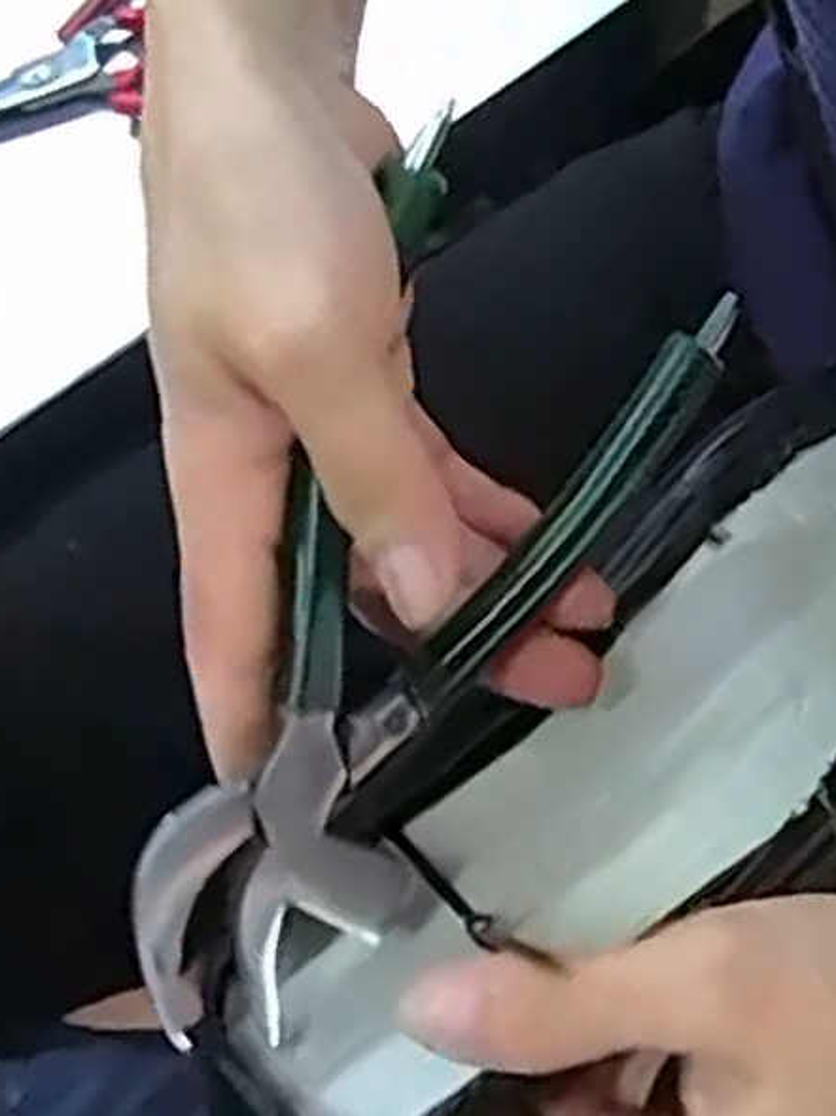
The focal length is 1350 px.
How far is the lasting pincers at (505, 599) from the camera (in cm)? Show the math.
Opposite edges: (451, 109), (145, 984)
True size ≈ 19.9 cm
Size in the image = √((451 − 145)² + (984 − 109)²) = 927 px
Depth = focal length × true size / size in the image = 1350 × 19.9 / 927 = 29.0 cm
